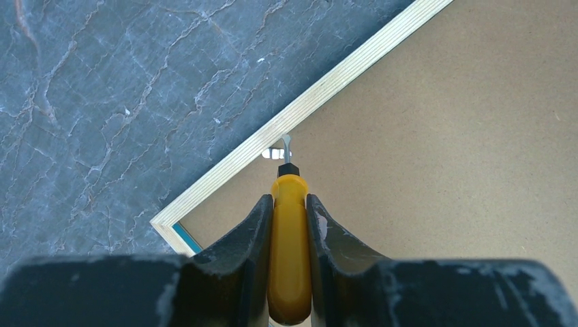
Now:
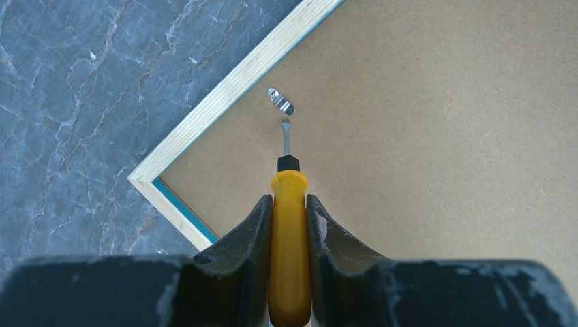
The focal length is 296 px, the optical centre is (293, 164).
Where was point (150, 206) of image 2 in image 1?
[167, 245]
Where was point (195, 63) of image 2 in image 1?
[218, 123]
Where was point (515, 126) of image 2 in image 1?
[498, 191]
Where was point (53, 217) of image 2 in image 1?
[72, 252]
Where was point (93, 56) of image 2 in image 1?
[128, 112]
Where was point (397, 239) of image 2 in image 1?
hidden
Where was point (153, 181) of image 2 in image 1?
[173, 225]
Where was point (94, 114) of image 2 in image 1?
[122, 161]
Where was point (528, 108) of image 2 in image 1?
[508, 176]
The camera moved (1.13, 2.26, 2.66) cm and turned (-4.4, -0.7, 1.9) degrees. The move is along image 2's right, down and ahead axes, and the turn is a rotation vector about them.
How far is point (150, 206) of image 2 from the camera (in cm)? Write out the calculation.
Same point in image 1: (167, 245)
Lens distortion: small
Without the rotation = (167, 245) rotated by (4.4, 0.7, -1.9) degrees = (176, 225)
Parallax in x = 176 - 150 = 26 px
Pixels from centre = 176 - 293 = -117 px
Depth = (focal length × move right - pixels from centre × move ahead) / parallax = (296 × 1.13 - (-117) × 2.66) / 26 = (334.48 - (-311.22)) / 26 = 645.7 / 26 = 24.8 cm
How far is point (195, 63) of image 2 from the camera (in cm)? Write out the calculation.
Same point in image 1: (218, 123)
Lens distortion: small
Without the rotation = (218, 123) rotated by (4.4, 0.7, -1.9) degrees = (219, 102)
Parallax in y = 102 - 63 = 39 px
Pixels from centre = 102 - 164 = -62 px
Depth = (focal length × move down - pixels from centre × move ahead) / parallax = (296 × 2.26 - (-62) × 2.66) / 39 = (668.96 - (-164.92)) / 39 = 833.88 / 39 = 21.4 cm
